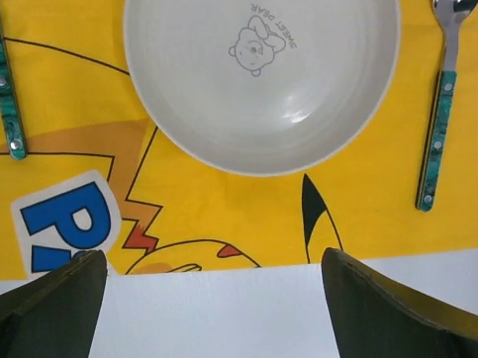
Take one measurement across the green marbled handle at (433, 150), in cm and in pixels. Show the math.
Real span: about 11.5 cm
Edges: (423, 211), (448, 72)
Apparent span = sqrt((448 - 423)^2 + (211 - 72)^2) = 141 px
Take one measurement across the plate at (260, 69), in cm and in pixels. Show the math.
Real span: about 19.2 cm
Edges: (131, 73), (392, 73)
Apparent span = 392 - 131 = 261 px
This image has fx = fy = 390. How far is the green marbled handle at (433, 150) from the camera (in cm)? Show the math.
Distance from the camera = focal length * real span / apparent span = 390 * 11.5 / 141 = 31.8 cm
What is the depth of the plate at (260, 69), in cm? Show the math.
Distance from the camera = focal length * real span / apparent span = 390 * 19.2 / 261 = 28.7 cm
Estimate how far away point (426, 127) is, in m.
0.322
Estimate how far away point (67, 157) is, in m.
0.300
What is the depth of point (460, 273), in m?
0.357
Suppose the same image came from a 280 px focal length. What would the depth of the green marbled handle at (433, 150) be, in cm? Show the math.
Distance from the camera = focal length * real span / apparent span = 280 * 11.5 / 141 = 22.8 cm
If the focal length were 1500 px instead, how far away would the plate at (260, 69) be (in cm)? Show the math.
Distance from the camera = focal length * real span / apparent span = 1500 * 19.2 / 261 = 110.3 cm
